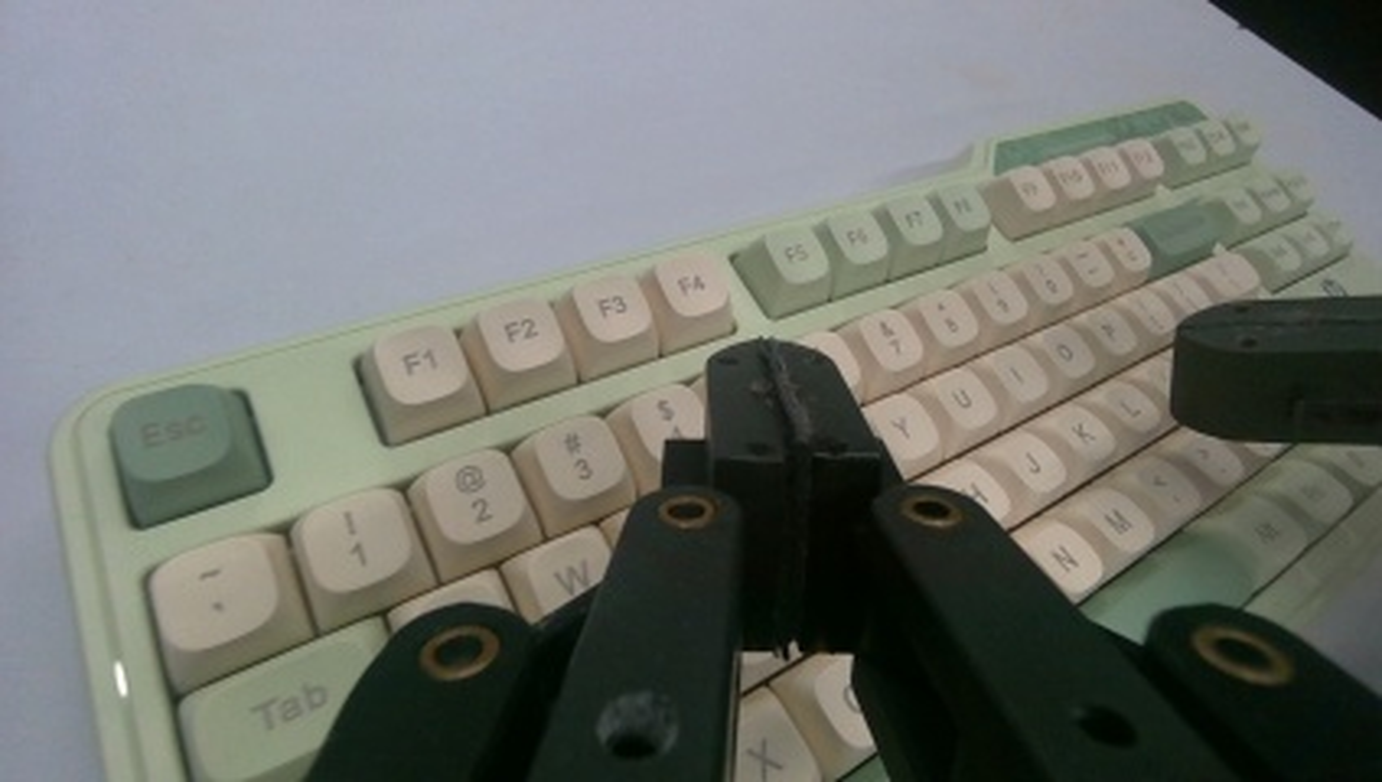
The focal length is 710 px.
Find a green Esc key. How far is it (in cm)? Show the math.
Position in the image: (184, 438)
Edges: (166, 390), (204, 505)
Size in pixels = √((204 − 166)² + (505 − 390)²) = 121 px
Physical size ≈ 1.9 cm
Depth = focal length × physical size / size in pixels = 710 × 1.9 / 121 = 11.1 cm
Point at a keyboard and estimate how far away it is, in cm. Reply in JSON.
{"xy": [366, 474], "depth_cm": 12.1}
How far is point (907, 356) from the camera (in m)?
0.157
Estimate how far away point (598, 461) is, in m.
0.125
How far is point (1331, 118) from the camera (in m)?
0.378
